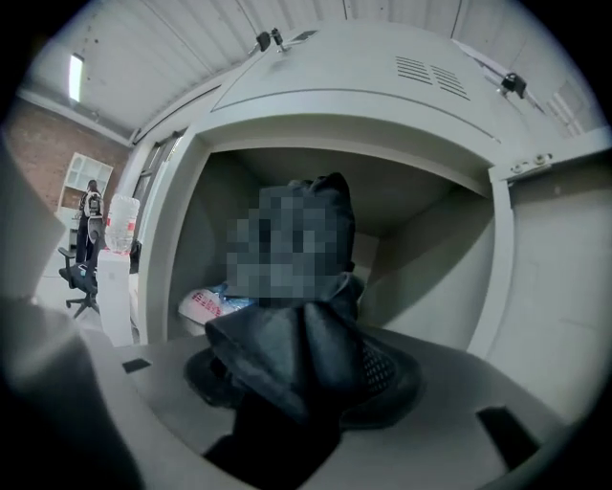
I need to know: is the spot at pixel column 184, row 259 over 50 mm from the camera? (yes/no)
Yes.
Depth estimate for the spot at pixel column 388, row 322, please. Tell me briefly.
Looks like 186 mm.
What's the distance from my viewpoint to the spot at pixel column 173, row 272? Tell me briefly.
About 119 mm.
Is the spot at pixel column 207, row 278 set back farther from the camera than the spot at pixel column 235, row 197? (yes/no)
No.
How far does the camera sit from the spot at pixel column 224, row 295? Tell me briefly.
156 mm from the camera.
